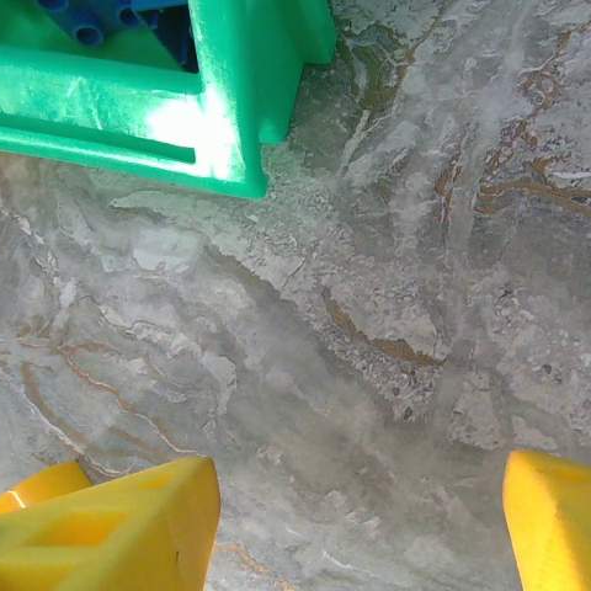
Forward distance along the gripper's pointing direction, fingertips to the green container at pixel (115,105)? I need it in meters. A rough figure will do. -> I'd say 0.06 m.
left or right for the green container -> I'm going with left.
